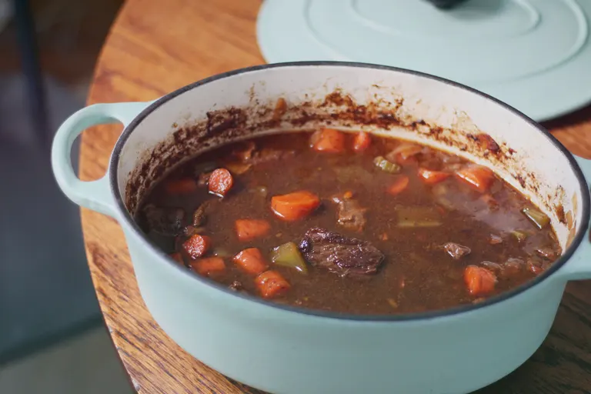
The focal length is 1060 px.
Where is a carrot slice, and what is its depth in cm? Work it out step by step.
Location: (295, 205)
Opposite edges: (271, 208), (319, 201)
Apparent size = sqrt((319 - 271)^2 + (208 - 201)^2) = 49 px
Actual size ≈ 3.2 cm
Depth = focal length * actual size / apparent size = 1060 * 3.2 / 49 = 69.2 cm
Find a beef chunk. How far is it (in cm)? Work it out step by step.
Location: (340, 252)
Opposite edges: (300, 242), (381, 263)
Apparent size = sqrt((381 - 300)^2 + (263 - 242)^2) = 84 px
Actual size ≈ 5.0 cm
Depth = focal length * actual size / apparent size = 1060 * 5.0 / 84 = 63.1 cm
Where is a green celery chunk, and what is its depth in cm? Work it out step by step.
Location: (288, 257)
Opposite edges: (273, 248), (307, 267)
Apparent size = sqrt((307 - 273)^2 + (267 - 248)^2) = 39 px
Actual size ≈ 2.3 cm
Depth = focal length * actual size / apparent size = 1060 * 2.3 / 39 = 62.5 cm
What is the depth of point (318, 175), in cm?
72.4
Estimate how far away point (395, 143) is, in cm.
76.1
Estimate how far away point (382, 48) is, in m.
0.814
